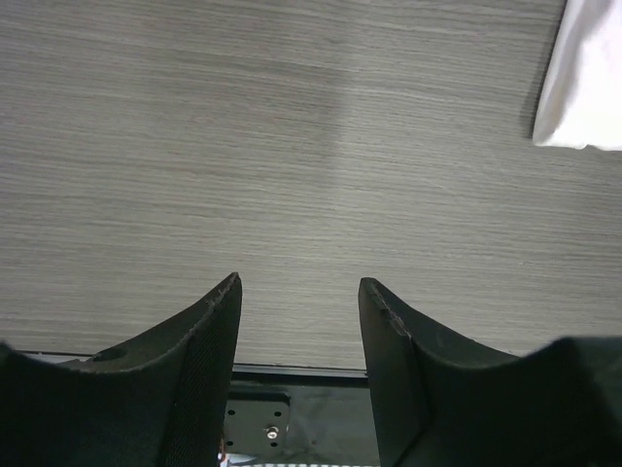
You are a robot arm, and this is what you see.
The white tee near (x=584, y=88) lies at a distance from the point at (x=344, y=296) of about 20.4 cm.
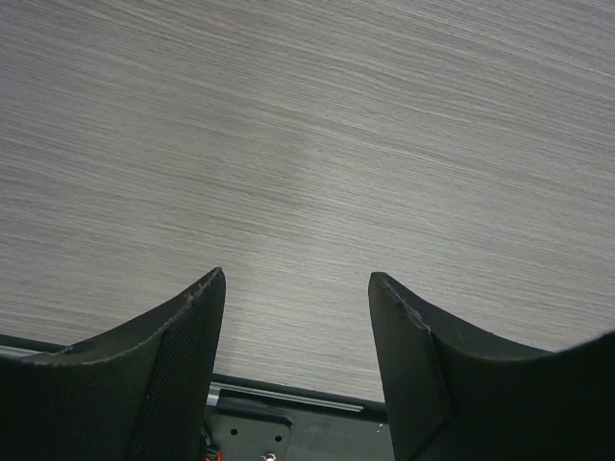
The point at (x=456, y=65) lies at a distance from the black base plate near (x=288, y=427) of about 34.3 cm.
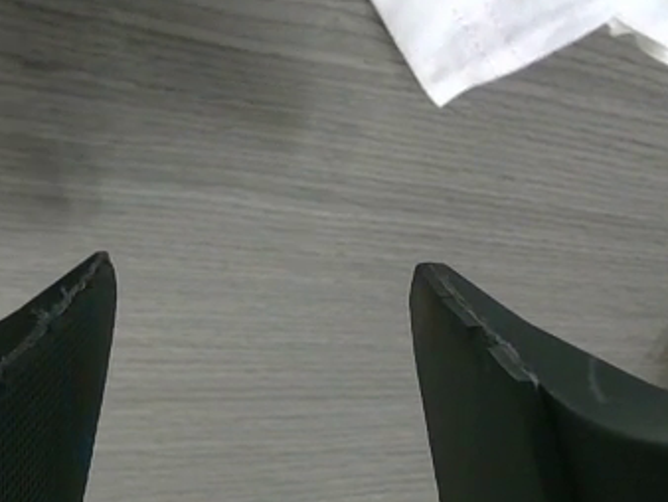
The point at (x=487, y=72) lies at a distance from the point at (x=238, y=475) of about 13.7 cm.
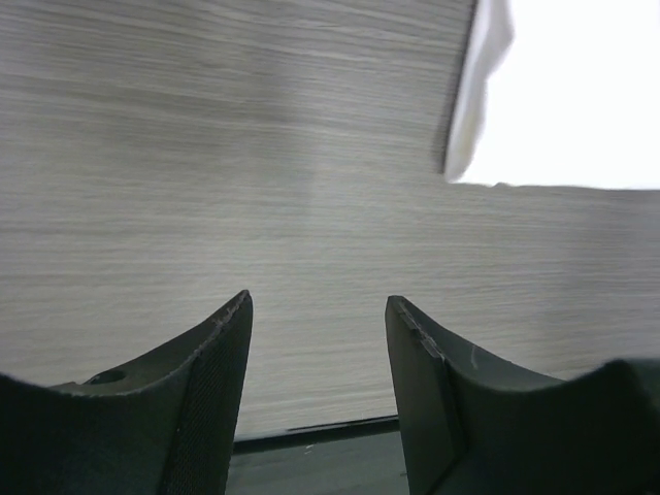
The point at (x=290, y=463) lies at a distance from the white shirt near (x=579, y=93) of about 33.4 cm.
